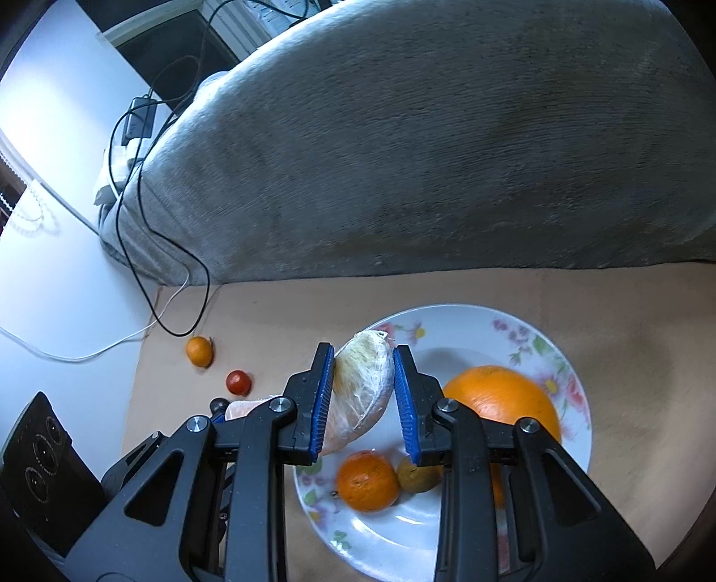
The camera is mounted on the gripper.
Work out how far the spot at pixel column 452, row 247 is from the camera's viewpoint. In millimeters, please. Roughly 174 mm.
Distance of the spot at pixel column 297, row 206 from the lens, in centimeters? Roughly 17.1 cm.
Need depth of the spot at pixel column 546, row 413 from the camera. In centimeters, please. Roughly 8.6 cm.
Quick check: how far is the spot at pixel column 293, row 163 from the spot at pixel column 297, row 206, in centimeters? Roughly 3.7 cm.
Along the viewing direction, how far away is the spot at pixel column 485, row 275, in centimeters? Roughly 18.8 cm.
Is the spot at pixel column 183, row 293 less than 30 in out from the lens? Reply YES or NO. YES.
